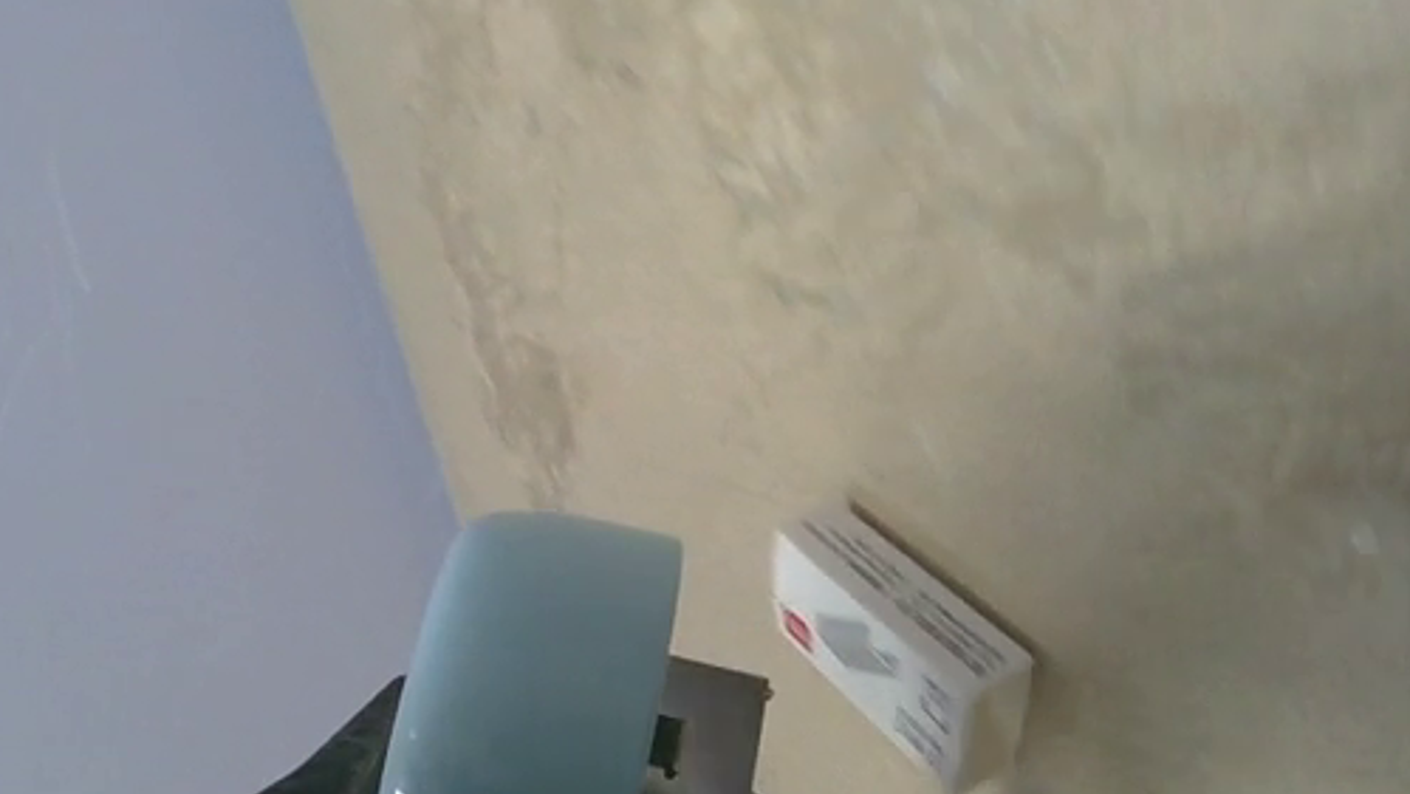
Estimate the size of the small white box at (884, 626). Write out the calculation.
Actual size ≈ 5.9 cm
Edge pixels: (782, 531), (1016, 748)
Size in pixels = sqrt((1016 - 782)^2 + (748 - 531)^2) = 319 px
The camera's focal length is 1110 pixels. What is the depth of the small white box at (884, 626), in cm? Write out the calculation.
Depth = focal length * actual size / size in pixels = 1110 * 5.9 / 319 = 20.5 cm
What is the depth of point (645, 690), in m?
0.090
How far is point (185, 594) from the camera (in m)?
0.518
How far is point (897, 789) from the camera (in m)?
0.248
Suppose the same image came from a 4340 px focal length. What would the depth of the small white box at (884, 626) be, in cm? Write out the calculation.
Depth = focal length * actual size / size in pixels = 4340 * 5.9 / 319 = 80.3 cm
